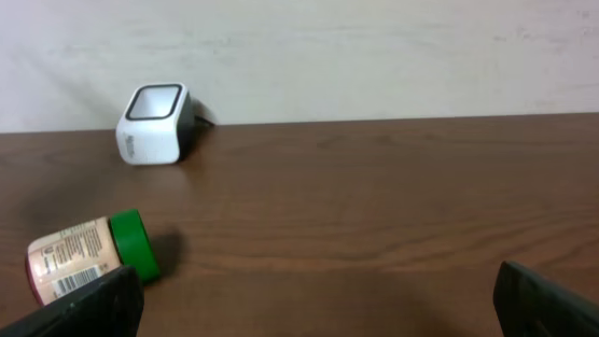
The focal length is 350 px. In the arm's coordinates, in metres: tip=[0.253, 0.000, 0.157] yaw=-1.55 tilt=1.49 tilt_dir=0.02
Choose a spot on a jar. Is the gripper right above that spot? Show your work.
Jar: at (84, 258)
Where the gripper would land: below the image
Gap right in the image ≈ -0.180 m
Gap up in the image ≈ 0.128 m
Image right, in the arm's axes = (cos(yaw), sin(yaw)) = (cos(-1.55), sin(-1.55)) = (0.021, -1.000)
Image up, in the arm's axes = (-sin(yaw), cos(yaw)) = (1.000, 0.021)
Move = gap right × image right + gap up × image up = -0.180 × (0.021, -1.000) + 0.128 × (1.000, 0.021) = (0.124, 0.183) m
Goal = tip + move = (0.253, 0.000) + (0.124, 0.183) = (0.377, 0.183) m
Length of the move = √(0.124² + 0.183²) = 0.221 m
Lined up (within 0.02 m)? 0.221 ≥ 0.02, so no
